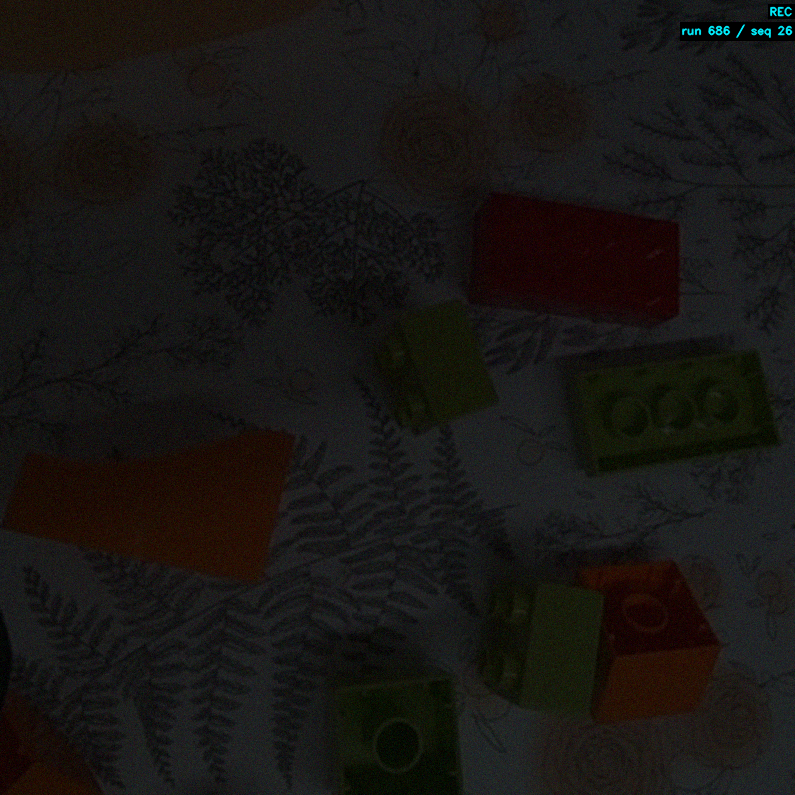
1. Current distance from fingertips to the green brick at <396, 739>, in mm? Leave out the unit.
162
